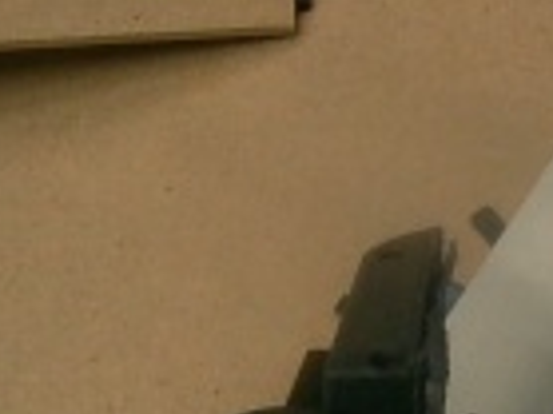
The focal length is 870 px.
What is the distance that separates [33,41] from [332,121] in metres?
0.058

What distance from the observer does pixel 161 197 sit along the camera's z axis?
169 mm

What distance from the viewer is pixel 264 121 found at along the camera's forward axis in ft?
0.560

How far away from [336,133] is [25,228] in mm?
61

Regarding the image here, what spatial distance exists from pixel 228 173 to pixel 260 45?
0.030 metres

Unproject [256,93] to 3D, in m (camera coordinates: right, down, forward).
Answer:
(-0.003, -0.022, 0.175)

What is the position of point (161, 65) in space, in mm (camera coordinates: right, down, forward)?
(-22, -28, 185)

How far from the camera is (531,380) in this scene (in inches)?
4.78

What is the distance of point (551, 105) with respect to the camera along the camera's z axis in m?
0.150

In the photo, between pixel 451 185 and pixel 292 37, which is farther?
pixel 292 37

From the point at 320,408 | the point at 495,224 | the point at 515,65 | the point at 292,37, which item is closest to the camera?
the point at 320,408

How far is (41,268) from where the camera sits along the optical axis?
167 millimetres

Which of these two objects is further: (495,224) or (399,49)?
(399,49)

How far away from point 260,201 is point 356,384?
90 mm

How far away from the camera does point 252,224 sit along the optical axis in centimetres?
15.6

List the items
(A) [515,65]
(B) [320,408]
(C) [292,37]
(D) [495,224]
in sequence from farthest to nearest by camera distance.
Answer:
(C) [292,37] > (A) [515,65] > (D) [495,224] > (B) [320,408]

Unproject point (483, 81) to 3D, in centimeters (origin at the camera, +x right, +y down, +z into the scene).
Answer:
(3.8, -2.4, 15.9)

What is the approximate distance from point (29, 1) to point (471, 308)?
0.350 ft

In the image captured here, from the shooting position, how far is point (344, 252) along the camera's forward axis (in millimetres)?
145

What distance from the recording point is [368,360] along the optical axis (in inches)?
2.88

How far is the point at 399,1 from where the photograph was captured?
175 millimetres
